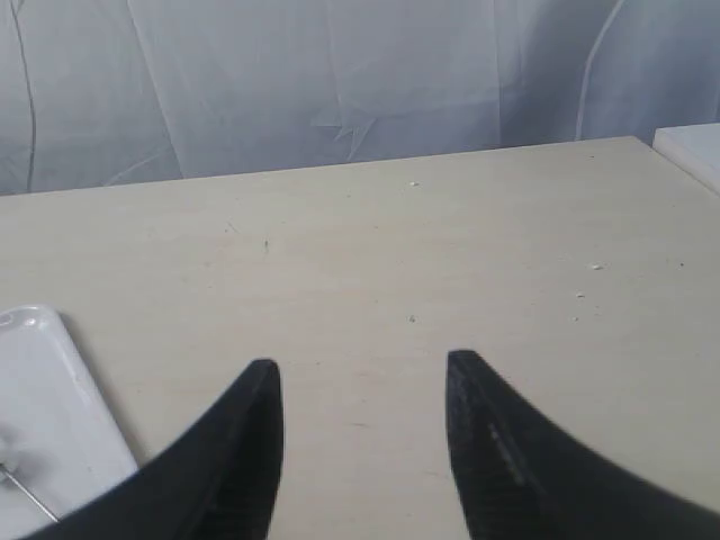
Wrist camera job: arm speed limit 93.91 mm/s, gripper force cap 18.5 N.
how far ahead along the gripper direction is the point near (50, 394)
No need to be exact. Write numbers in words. Twenty-one centimetres
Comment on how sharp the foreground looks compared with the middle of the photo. The dark gripper fingers in the foreground are blurred, while the middle of the photo is fairly sharp.
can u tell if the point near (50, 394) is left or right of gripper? Left
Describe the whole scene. A mostly bare, light wooden surface with a few small marks or specks fills most of the view, with a wrinkled grey-blue sheet behind it. A white, tray-like object is partly visible at the left edge, and part of another white object shows at the upper right. Two dark gripper fingers reach in from the bottom.
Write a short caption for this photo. A gripper's dark fingers reach over a nearly empty wooden work surface.
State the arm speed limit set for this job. The arm speed limit is 93.91 mm/s.
